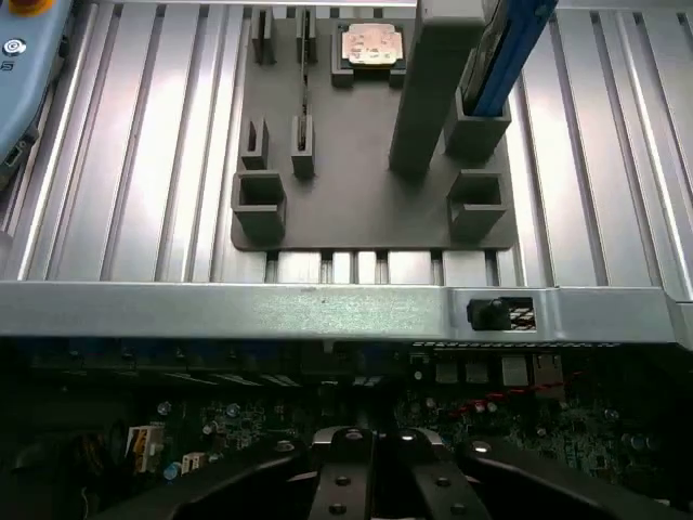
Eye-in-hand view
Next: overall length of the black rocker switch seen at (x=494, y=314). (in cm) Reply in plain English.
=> Best guess, 1.3cm.
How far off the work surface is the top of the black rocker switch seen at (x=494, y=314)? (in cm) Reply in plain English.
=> Its top is 16.9cm up.
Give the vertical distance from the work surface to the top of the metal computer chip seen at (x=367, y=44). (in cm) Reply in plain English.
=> Its top is 2.1cm up.
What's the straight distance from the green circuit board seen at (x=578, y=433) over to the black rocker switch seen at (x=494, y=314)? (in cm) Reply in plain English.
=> About 18.1cm, straight-line.
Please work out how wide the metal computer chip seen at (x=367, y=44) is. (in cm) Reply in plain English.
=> About 4.9cm, judging by the image.
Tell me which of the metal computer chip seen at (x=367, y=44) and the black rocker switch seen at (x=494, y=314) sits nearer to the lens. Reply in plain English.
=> That would be the black rocker switch.
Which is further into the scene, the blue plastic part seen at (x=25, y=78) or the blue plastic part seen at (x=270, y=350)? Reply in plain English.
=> I think the blue plastic part seen at (x=25, y=78).
